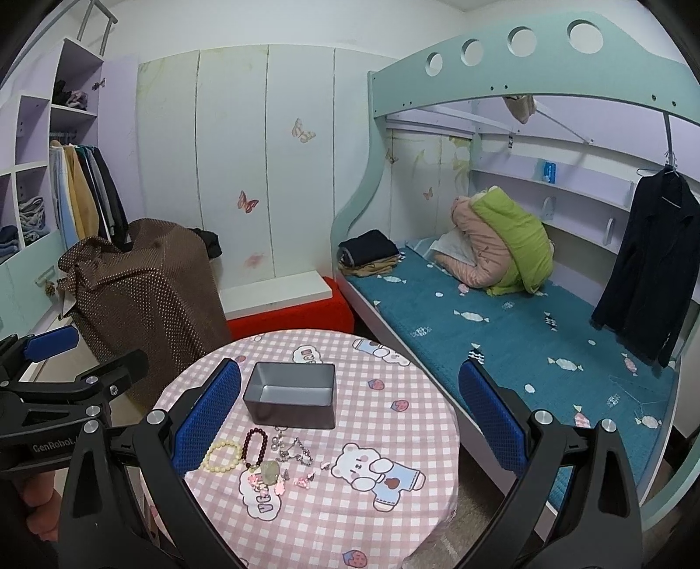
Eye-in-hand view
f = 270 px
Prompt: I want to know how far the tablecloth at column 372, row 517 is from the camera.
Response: 258 millimeters

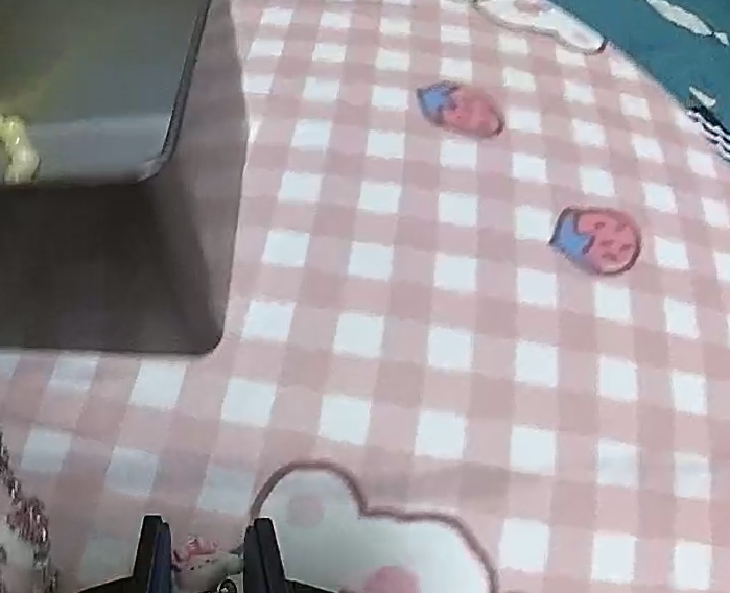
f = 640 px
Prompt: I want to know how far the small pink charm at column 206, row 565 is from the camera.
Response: 135 millimeters

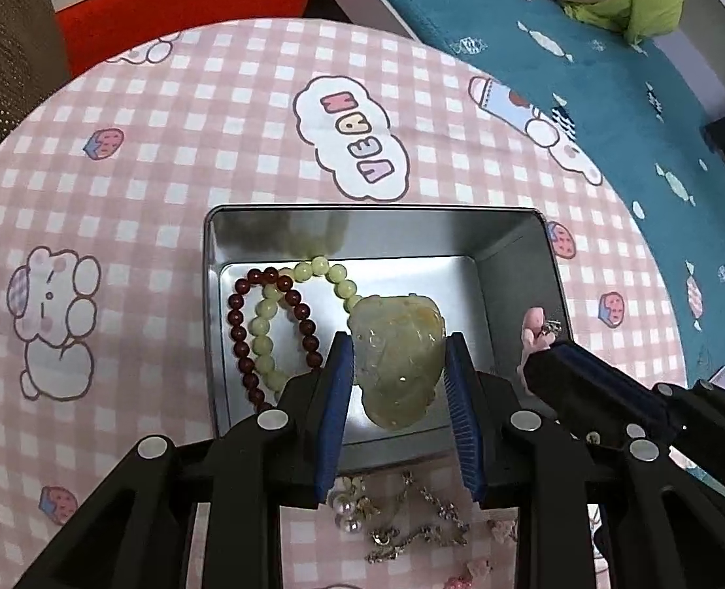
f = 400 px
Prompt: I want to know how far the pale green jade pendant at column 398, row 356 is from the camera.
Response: 125 millimeters

